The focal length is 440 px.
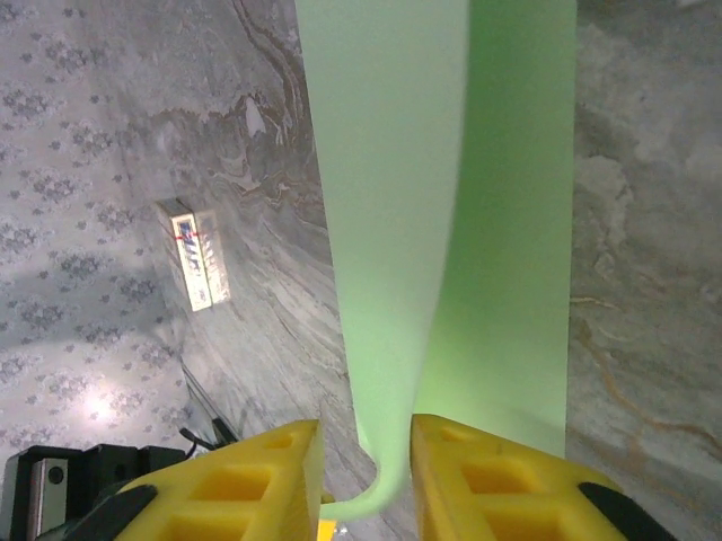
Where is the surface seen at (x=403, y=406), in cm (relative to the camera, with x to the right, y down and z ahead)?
(1.5, 5.1, 16.6)

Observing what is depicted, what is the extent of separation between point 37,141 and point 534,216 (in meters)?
0.723

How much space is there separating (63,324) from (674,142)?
764 mm

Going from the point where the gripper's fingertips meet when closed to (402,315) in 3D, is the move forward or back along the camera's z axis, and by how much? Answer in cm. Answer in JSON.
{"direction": "forward", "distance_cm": 5.6}

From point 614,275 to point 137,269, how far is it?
28.69 inches

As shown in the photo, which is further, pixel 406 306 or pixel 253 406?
pixel 253 406

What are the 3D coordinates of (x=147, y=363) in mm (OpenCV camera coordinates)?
(-352, 151, 715)

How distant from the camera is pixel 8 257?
0.602m

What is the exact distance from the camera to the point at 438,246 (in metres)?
0.125

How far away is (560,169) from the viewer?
88mm

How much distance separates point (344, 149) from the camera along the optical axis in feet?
0.496

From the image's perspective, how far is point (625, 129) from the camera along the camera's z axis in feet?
0.250

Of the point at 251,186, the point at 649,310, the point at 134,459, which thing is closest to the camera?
the point at 649,310

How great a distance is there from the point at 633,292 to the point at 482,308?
0.040 metres

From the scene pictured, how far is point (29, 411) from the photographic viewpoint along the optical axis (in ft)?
2.082

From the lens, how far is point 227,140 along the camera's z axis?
0.245 meters

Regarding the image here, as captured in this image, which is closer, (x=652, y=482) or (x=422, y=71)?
(x=652, y=482)

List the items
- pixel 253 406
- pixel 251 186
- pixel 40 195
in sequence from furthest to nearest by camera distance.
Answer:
1. pixel 40 195
2. pixel 253 406
3. pixel 251 186

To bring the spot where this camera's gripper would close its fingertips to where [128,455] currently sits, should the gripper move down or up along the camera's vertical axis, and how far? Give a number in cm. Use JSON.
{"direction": "down", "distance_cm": 4.0}

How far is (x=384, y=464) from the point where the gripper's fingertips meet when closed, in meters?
0.110

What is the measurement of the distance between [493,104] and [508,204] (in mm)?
22

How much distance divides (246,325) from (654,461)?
274mm

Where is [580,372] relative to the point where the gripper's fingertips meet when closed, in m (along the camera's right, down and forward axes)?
(0.048, -0.013, 0.005)

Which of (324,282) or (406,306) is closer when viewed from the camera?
(406,306)

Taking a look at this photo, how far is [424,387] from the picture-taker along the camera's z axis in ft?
0.493

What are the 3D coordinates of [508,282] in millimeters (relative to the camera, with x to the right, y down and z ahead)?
(36, 3, 107)

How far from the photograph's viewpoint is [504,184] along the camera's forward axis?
0.100 m
